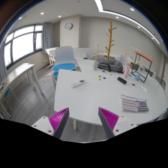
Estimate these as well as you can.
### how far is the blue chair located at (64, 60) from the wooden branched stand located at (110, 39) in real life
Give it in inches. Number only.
45.2

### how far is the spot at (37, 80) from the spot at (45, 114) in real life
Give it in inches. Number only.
30.9

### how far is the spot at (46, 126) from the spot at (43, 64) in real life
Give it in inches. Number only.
140.5

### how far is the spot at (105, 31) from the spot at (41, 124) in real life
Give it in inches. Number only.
126.7

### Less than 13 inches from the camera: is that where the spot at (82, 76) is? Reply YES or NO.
NO

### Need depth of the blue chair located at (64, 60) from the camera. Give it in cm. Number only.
131.1

